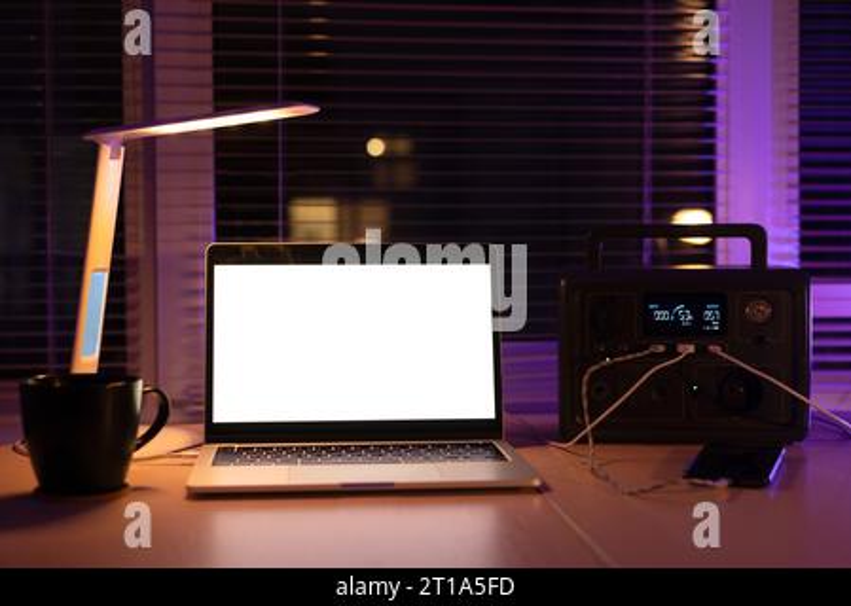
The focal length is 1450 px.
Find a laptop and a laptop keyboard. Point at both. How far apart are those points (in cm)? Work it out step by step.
Laptop: at (351, 374), depth ≈ 149.5 cm
Laptop keyboard: at (357, 453), depth ≈ 142.1 cm
Difference in the image plane ≈ 7.5 cm
Depth difference = 149.5 - 142.1 = 7.4 cm
Distance = √(difference in the image plane² + depth difference²) = √(7.5² + 7.4²) = 10.5 cm
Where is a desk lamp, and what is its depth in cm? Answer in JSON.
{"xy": [110, 209], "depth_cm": 154.2}
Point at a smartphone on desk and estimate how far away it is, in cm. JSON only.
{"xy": [738, 464], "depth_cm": 137.8}
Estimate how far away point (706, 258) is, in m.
1.943
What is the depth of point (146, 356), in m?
1.830
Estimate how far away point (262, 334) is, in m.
1.503
